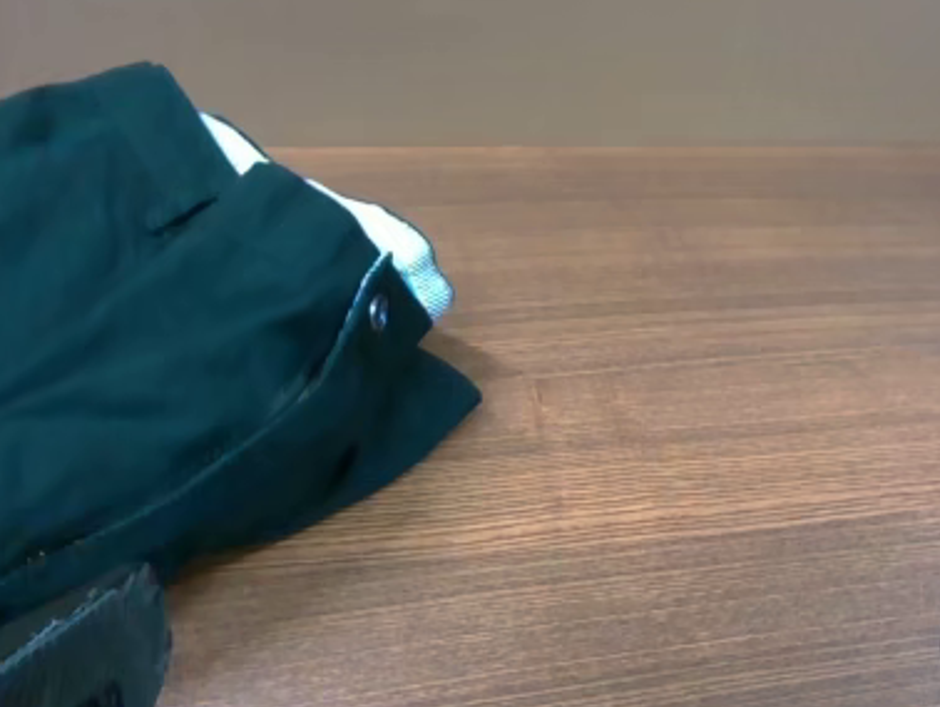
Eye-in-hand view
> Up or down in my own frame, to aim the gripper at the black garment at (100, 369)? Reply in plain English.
In the end effector's frame, pointing straight at the black garment at (100, 369) requires the gripper to move down.
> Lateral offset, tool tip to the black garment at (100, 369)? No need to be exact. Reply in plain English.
The left-right offset of the black garment at (100, 369) with respect to the end effector is 150 mm to the left.
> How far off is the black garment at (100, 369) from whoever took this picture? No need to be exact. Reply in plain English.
Along the camera's viewing axis, the black garment at (100, 369) is 262 mm out.
